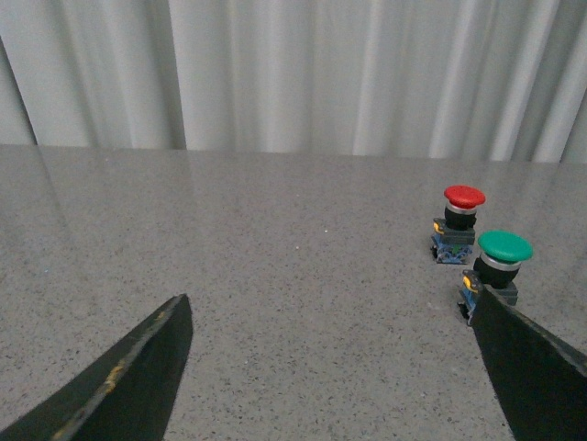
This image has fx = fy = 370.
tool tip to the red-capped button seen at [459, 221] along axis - 24 cm.
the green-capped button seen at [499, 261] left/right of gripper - Right.
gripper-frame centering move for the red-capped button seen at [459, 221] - Right 16 cm, then down 11 cm.
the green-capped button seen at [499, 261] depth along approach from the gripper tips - 15 cm.
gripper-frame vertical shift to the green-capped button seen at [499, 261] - Down 9 cm.
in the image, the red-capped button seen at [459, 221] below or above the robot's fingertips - Above.
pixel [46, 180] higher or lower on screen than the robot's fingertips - Higher.
